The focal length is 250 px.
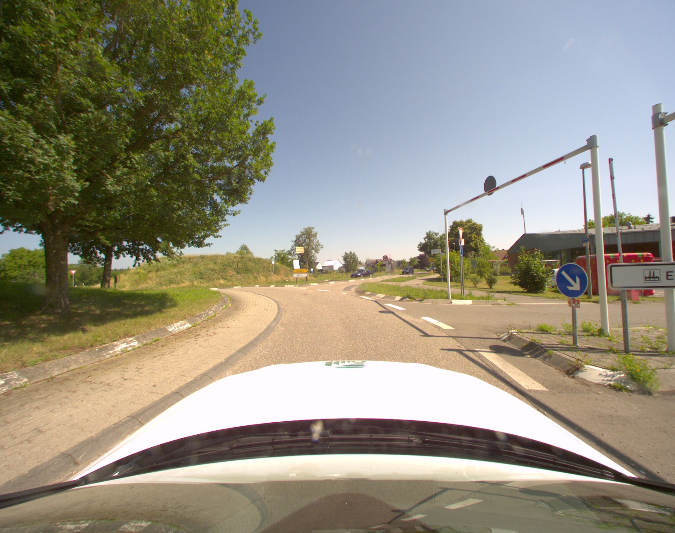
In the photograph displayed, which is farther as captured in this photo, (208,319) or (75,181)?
(208,319)

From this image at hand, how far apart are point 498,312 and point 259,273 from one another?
3419 cm

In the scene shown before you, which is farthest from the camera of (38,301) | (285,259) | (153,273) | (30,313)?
(285,259)

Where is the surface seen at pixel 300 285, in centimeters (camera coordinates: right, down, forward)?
(-371, 178, 2219)

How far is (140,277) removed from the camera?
110ft

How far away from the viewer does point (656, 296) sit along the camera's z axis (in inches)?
471

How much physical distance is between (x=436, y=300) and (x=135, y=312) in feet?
34.7

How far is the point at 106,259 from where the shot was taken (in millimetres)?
13508

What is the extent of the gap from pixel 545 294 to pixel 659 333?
390 inches

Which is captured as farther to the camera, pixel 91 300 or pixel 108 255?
pixel 108 255

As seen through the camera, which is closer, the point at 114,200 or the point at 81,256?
the point at 114,200

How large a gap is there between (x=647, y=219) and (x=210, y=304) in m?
103

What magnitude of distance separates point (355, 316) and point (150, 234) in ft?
24.3

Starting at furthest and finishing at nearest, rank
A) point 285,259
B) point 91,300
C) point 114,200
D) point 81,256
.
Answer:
point 285,259 → point 81,256 → point 91,300 → point 114,200

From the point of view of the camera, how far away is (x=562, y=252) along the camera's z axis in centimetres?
3096

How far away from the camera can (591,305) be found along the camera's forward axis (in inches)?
372

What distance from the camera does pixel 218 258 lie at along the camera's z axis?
38.2 metres

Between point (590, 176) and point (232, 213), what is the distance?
8254 millimetres

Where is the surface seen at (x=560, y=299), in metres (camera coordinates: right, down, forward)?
(9.71, 1.52, 11.22)

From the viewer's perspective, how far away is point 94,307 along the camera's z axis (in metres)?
7.25

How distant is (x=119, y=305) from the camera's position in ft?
26.7

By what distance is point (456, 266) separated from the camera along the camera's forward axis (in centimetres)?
2652

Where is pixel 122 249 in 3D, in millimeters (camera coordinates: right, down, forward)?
(-14176, -955, 16271)
